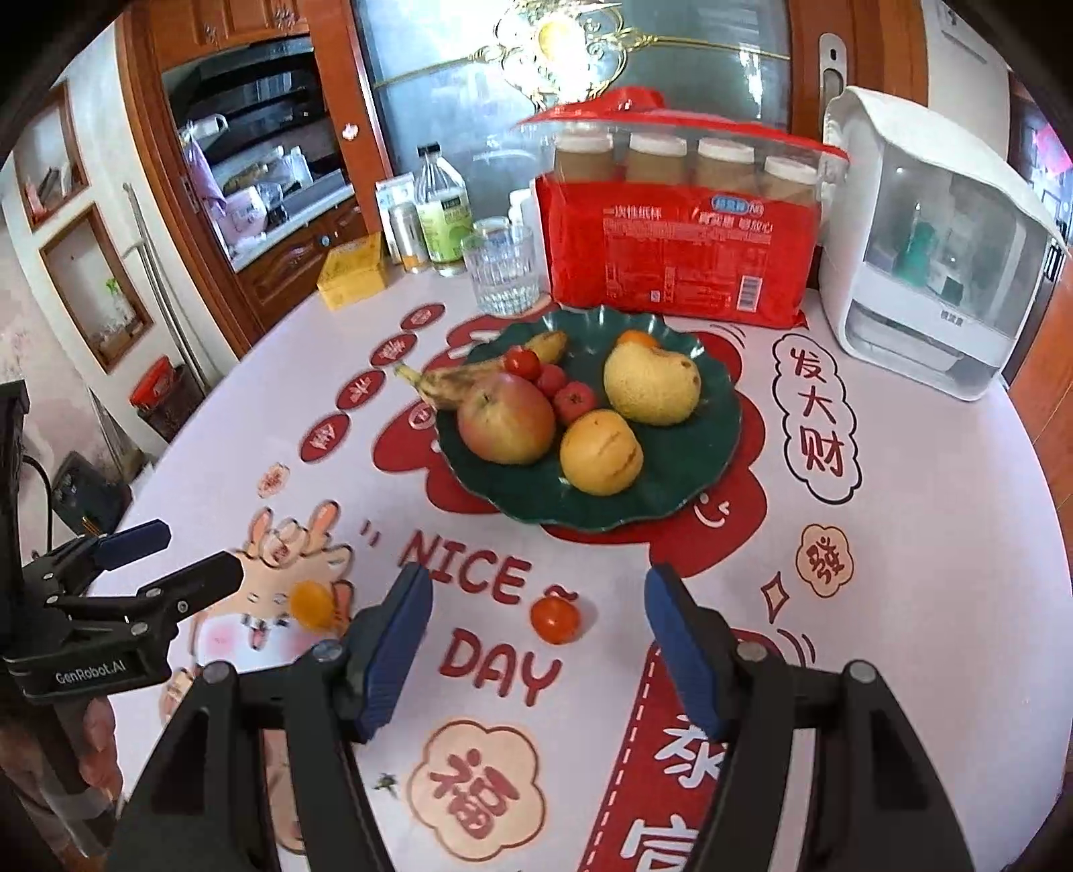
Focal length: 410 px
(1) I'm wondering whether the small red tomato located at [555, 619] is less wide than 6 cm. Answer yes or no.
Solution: yes
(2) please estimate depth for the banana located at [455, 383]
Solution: 30.5 cm
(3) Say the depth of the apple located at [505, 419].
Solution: 26.0 cm
